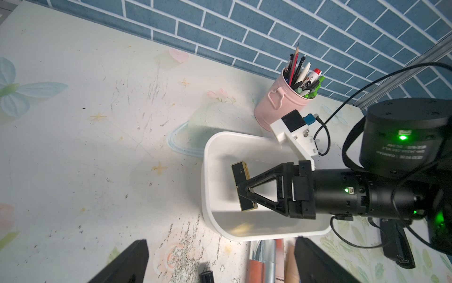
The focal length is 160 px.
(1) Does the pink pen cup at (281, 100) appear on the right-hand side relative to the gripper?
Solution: Yes
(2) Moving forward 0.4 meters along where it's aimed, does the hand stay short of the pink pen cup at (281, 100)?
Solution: No
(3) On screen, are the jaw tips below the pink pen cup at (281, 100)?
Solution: Yes
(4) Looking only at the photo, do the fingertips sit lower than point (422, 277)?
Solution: No
